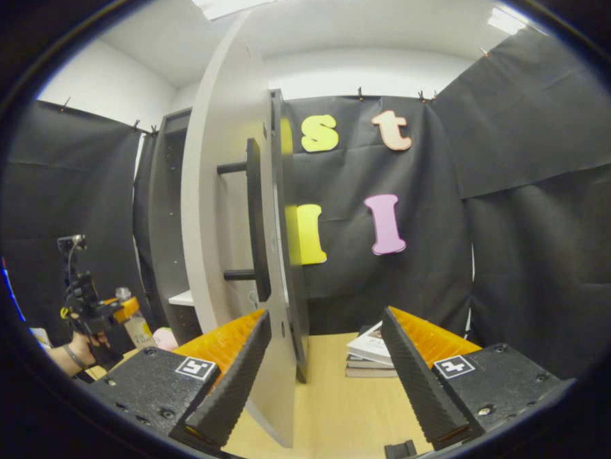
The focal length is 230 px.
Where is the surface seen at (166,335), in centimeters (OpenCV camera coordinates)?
(-58.7, 49.1, 67.3)

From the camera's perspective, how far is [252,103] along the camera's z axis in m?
0.296

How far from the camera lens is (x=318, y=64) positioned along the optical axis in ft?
3.770

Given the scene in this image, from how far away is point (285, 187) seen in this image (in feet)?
1.804

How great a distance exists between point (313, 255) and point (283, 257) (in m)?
0.511

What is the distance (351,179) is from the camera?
100.2 cm

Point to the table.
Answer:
(336,400)

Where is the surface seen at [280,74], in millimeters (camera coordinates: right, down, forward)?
(-209, -1234, 1172)

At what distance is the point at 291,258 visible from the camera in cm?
52.4

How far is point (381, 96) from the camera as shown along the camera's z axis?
38.99 inches

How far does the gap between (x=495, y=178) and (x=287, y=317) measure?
95.3 centimetres

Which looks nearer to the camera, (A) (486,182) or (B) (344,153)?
(A) (486,182)

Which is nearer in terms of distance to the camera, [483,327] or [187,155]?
[187,155]

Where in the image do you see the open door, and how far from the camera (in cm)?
[226,237], 18.7 cm

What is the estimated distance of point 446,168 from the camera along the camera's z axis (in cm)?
87.9

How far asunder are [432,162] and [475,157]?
23.5cm

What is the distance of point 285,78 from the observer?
1.155 metres

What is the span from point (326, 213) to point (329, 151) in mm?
363

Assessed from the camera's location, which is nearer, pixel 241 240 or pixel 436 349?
pixel 436 349

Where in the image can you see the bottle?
(135, 327)
